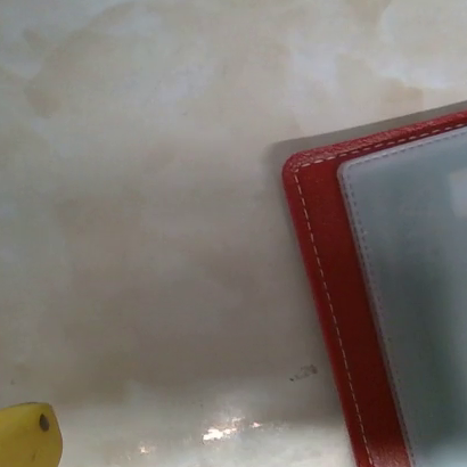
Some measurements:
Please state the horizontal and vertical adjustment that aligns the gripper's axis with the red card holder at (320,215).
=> 0.9 centimeters to the right, 3.4 centimeters up
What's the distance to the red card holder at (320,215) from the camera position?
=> Roughly 11.1 centimeters
